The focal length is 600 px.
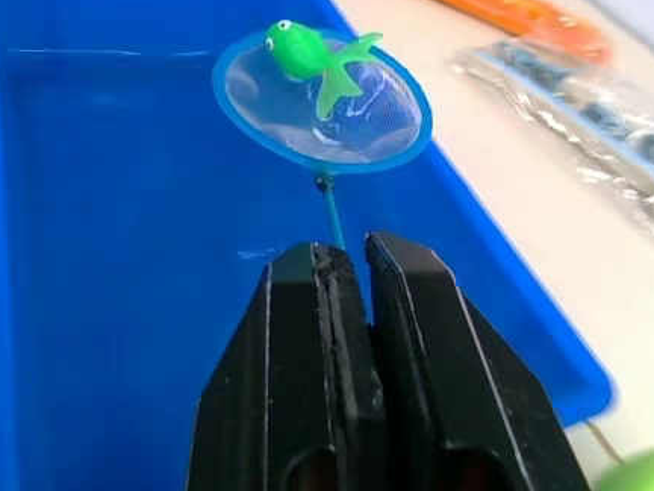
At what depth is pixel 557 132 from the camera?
432 mm

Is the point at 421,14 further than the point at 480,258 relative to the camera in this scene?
Yes

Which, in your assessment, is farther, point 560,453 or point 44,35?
point 44,35

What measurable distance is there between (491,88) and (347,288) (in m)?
0.419

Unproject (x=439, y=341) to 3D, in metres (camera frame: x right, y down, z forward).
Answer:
(0.012, 0.010, 0.066)

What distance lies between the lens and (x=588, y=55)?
0.529 meters

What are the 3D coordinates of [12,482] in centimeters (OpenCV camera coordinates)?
(-7.3, 5.5, 13.8)

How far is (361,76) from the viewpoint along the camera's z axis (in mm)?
200

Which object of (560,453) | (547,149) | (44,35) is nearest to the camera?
(560,453)

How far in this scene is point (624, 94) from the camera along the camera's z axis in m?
0.488

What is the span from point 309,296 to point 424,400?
0.062ft

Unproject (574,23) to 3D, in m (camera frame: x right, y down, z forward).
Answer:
(0.229, -0.205, 0.540)

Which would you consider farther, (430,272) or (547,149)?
(547,149)

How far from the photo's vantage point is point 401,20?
1.636ft

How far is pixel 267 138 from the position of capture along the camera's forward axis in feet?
0.578

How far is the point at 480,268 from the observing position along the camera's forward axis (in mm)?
252

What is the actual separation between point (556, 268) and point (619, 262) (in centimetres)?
4.7

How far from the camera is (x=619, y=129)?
440mm

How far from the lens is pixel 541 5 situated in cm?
54.8

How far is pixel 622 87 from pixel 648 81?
0.048m

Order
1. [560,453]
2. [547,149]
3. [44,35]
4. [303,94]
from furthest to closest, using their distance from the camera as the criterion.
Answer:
[547,149] → [44,35] → [303,94] → [560,453]

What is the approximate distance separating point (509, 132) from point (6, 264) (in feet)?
1.134
